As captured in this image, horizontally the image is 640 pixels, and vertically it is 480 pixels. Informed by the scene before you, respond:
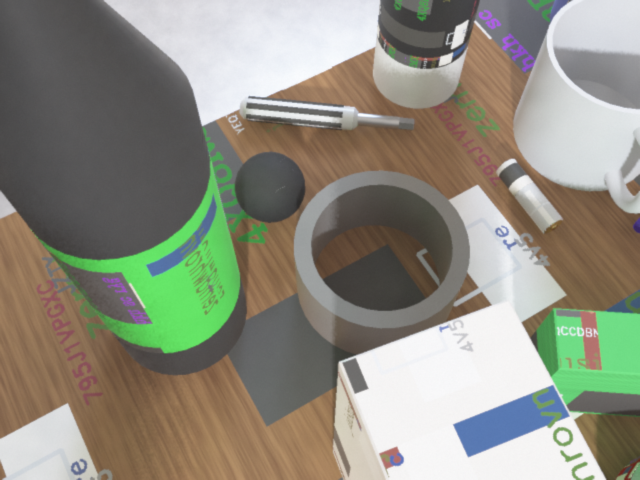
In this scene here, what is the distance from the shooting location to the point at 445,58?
438 mm

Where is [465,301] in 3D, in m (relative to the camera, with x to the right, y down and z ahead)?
(0.086, 0.036, 0.415)

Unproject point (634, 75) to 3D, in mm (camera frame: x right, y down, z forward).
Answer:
(206, -108, 460)

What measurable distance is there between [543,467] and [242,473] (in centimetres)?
19.5

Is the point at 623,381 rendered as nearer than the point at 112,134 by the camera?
No

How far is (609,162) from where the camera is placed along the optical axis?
1.376ft

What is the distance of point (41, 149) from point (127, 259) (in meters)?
0.062

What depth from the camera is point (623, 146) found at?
1.327ft

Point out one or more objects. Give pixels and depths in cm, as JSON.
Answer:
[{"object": "battery", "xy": [529, 196], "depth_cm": 43.2}, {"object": "ball", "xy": [270, 187], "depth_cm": 40.4}]

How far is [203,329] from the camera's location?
350 millimetres

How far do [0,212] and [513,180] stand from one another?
1.180 metres

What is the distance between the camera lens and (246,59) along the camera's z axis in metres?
1.531

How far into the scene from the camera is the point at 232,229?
43.7cm

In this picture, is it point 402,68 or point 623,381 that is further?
point 402,68

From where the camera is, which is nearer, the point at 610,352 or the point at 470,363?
the point at 470,363

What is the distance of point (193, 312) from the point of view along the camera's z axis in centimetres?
32.8

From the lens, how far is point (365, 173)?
0.399 m

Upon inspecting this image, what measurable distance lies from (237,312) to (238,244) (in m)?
0.063
